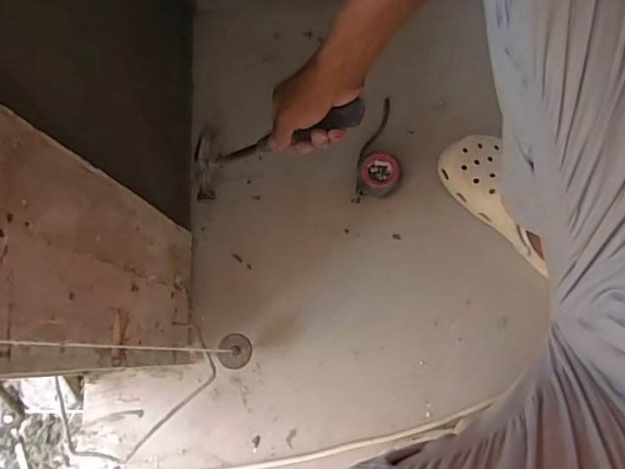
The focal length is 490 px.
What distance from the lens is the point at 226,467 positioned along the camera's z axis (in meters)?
0.629

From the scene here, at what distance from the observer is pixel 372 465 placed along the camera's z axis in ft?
0.944

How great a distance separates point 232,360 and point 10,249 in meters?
0.308

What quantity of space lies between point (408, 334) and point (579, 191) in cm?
31.8

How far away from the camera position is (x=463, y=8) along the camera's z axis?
2.380ft

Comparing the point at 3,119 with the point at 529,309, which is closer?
the point at 3,119

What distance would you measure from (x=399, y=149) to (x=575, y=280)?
33.3 centimetres

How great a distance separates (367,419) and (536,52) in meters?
0.470

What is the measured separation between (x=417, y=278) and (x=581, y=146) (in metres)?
0.328

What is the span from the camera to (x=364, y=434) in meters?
0.624

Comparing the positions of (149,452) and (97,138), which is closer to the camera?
(97,138)

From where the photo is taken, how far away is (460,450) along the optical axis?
30.6 centimetres

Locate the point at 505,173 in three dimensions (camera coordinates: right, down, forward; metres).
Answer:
(0.221, -0.070, 0.550)

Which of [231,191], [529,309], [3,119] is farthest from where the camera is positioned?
[231,191]

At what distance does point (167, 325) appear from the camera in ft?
1.908

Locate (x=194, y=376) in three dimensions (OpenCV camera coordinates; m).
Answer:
(-0.152, 0.183, 0.660)

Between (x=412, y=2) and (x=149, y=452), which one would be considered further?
(x=149, y=452)

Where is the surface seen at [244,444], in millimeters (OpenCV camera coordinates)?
(-84, 261, 636)

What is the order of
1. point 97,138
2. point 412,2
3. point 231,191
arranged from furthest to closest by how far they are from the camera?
point 231,191
point 97,138
point 412,2

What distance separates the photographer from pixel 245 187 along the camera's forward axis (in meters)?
0.715

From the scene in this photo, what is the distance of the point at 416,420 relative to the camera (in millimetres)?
618

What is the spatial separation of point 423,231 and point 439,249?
33 millimetres

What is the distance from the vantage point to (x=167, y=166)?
0.647 meters
